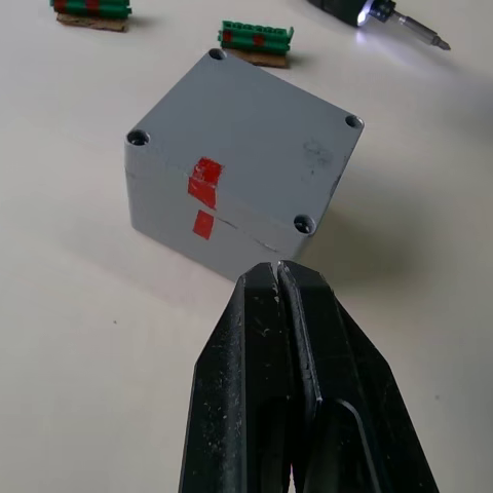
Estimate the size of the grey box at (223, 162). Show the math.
True size ≈ 7.6 cm
Edges: (140, 121), (324, 213)
Size in the image = sqrt((324 - 140)^2 + (213 - 121)^2) = 206 px
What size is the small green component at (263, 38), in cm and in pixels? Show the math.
True size ≈ 4.6 cm
Edges: (219, 34), (289, 41)
Size in the image = sqrt((289 - 219)^2 + (41 - 34)^2) = 70 px
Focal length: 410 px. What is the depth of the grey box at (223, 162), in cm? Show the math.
Depth = focal length * true size / size in the image = 410 * 7.6 / 206 = 15.1 cm
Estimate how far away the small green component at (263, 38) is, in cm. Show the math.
Depth = focal length * true size / size in the image = 410 * 4.6 / 70 = 26.9 cm
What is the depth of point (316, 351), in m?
0.063
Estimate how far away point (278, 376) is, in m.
0.060
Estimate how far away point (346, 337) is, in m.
0.066
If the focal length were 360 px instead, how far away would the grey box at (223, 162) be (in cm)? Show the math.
Depth = focal length * true size / size in the image = 360 * 7.6 / 206 = 13.3 cm
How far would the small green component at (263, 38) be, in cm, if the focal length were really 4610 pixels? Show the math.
Depth = focal length * true size / size in the image = 4610 * 4.6 / 70 = 302.9 cm
